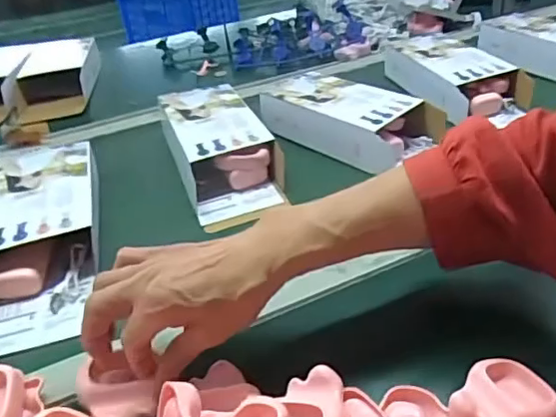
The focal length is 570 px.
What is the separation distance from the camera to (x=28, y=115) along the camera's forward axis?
35.56 inches

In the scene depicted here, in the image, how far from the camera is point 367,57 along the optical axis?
3.032 ft

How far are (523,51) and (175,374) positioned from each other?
25.87 inches

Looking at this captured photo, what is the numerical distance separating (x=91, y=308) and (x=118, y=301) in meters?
0.02

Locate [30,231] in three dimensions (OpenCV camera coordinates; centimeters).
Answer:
(-21.7, 2.1, 52.5)

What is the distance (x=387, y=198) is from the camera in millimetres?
387

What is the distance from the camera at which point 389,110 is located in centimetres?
64.2

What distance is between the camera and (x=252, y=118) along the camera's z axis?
0.67 metres

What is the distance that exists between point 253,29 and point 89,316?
2.645ft

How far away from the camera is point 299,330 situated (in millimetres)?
451

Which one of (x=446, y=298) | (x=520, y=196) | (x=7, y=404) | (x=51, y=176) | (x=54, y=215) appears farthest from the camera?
(x=51, y=176)

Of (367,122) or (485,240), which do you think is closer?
(485,240)

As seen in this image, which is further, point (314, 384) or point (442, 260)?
point (442, 260)

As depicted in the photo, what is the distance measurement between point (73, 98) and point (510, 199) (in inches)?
28.87

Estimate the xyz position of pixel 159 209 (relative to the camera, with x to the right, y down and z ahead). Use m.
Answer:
(-0.143, 0.002, 0.708)

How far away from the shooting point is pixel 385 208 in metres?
0.39

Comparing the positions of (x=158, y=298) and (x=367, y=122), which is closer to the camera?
(x=158, y=298)

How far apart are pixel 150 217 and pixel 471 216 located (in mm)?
442

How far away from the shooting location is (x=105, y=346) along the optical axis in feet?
1.36

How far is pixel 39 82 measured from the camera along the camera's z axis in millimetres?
880

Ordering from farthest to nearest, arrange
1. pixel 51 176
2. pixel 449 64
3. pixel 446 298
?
pixel 449 64 → pixel 51 176 → pixel 446 298

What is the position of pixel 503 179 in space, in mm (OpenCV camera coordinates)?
(150, -20, 365)

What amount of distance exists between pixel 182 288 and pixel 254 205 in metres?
0.24
